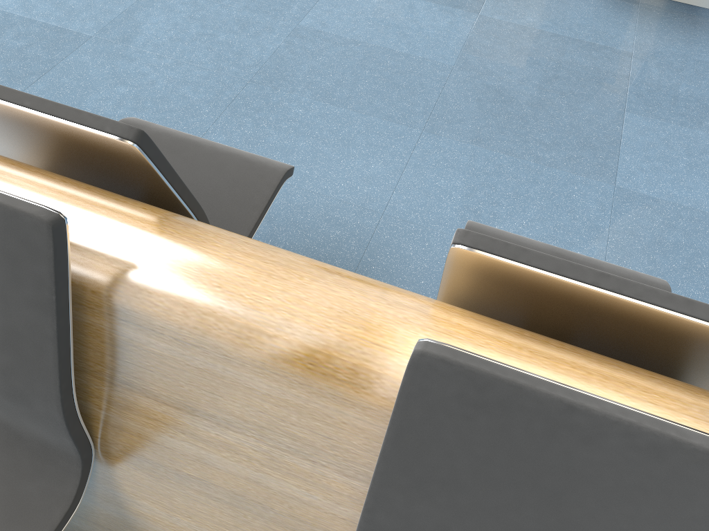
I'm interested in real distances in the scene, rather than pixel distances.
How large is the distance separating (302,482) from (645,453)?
50cm

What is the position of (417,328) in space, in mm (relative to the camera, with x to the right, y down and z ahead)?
(85, 86, 835)

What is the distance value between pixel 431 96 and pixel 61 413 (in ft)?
6.53

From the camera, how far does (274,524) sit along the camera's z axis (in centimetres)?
101

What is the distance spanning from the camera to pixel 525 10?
9.96ft

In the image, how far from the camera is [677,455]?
2.13ft

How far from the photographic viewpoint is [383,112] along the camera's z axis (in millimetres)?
2431

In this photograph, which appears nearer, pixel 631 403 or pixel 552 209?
pixel 631 403

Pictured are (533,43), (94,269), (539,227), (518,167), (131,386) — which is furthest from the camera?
(533,43)

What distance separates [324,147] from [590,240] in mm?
993

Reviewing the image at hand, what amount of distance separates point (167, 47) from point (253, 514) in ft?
7.13

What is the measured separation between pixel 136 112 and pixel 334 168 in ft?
2.61

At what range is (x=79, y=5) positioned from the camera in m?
2.77

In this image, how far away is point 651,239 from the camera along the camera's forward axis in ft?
6.85

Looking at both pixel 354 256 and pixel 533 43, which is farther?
pixel 533 43

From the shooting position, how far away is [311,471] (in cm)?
93

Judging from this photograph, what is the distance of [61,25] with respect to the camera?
2654mm

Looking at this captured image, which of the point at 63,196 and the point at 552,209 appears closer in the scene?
the point at 63,196

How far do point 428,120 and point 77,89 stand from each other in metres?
1.37

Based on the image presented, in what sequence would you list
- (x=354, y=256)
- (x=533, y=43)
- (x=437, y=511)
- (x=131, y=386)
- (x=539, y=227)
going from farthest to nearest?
1. (x=533, y=43)
2. (x=539, y=227)
3. (x=354, y=256)
4. (x=131, y=386)
5. (x=437, y=511)

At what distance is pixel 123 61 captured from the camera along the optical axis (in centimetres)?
252

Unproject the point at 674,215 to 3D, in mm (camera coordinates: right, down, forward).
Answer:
(1130, -178, 2172)

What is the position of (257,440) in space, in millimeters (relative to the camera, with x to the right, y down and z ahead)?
(-147, 265, 930)
